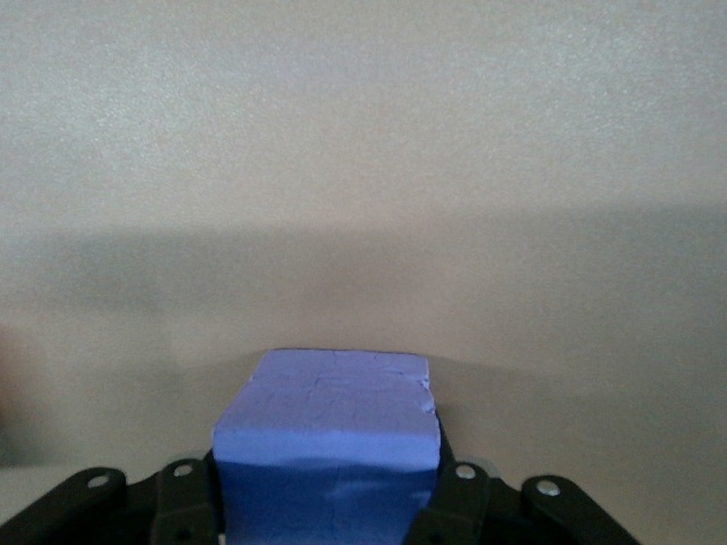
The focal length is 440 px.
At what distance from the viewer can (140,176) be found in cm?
15.7

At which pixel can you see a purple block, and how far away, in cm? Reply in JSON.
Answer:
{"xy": [325, 449], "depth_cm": 11.2}

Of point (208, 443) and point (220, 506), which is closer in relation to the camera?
point (220, 506)

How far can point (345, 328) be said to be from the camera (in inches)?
6.49

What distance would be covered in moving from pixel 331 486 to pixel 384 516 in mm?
17

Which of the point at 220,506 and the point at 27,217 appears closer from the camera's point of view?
the point at 220,506

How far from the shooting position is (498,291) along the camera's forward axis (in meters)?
0.157

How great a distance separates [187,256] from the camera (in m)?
0.163

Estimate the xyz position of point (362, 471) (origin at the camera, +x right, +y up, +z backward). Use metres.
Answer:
(-0.001, -0.050, -0.113)

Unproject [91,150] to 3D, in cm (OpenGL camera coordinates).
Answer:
(-9.9, 4.6, -15.7)

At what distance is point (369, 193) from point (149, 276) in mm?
89

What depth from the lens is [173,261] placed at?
0.164 metres

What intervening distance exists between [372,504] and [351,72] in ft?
0.428

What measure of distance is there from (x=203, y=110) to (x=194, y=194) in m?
0.029

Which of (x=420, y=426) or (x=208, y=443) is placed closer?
(x=420, y=426)

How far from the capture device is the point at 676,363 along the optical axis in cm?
15.9

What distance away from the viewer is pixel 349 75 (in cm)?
14.4

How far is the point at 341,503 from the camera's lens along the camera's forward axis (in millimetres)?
115
